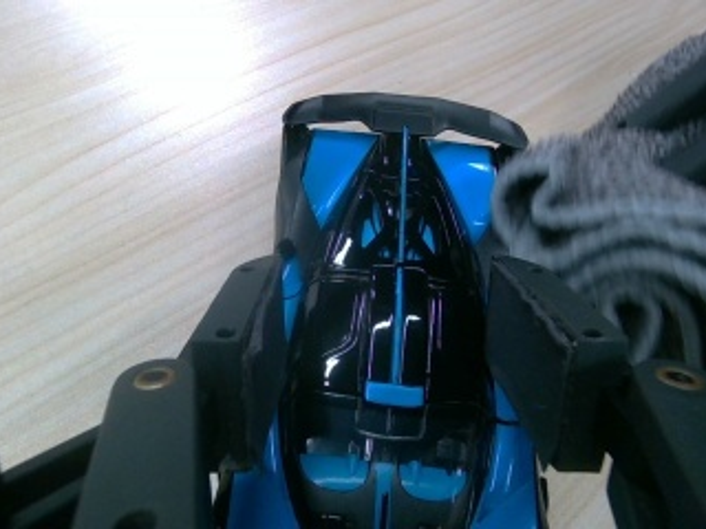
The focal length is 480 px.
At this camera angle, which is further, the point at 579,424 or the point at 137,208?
the point at 137,208

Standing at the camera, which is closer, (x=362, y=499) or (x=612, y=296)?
(x=362, y=499)

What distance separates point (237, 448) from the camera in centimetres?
7.2

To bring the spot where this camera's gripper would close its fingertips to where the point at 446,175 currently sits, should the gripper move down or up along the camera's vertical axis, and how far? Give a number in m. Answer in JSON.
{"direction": "up", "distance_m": 0.029}

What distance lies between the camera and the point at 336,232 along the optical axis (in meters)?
0.100

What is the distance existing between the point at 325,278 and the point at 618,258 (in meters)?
0.063

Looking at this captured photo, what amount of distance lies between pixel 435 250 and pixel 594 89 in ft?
0.493

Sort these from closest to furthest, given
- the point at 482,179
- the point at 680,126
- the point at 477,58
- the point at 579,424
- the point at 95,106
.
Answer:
1. the point at 579,424
2. the point at 482,179
3. the point at 680,126
4. the point at 95,106
5. the point at 477,58

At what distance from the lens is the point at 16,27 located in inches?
7.60

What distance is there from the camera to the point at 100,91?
7.03 inches

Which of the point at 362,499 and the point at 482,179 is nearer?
the point at 362,499

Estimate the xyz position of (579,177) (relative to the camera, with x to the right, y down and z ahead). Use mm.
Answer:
(52, -20, 111)

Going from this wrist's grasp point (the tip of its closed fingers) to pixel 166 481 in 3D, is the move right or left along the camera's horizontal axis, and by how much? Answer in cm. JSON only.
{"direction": "left", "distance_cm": 2.6}

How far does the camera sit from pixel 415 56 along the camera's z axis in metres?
0.203

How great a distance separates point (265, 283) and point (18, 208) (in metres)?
0.113

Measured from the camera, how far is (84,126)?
0.554 feet

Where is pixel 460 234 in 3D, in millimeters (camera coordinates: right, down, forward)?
(23, -6, 103)

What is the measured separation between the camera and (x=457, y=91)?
19.3 cm

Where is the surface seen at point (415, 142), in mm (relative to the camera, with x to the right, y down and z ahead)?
(15, -30, 119)

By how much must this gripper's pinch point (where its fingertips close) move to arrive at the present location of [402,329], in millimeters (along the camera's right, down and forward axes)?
(2, 4, -28)

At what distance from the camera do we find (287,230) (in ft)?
0.346

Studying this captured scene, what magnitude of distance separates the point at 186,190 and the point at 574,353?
5.17 inches

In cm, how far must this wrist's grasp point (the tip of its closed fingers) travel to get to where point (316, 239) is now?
2.2

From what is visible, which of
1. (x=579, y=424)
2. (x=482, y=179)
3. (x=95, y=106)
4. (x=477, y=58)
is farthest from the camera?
(x=477, y=58)

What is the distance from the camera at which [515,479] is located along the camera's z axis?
0.083m

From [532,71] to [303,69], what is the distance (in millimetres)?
97

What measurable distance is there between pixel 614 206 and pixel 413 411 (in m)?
0.062
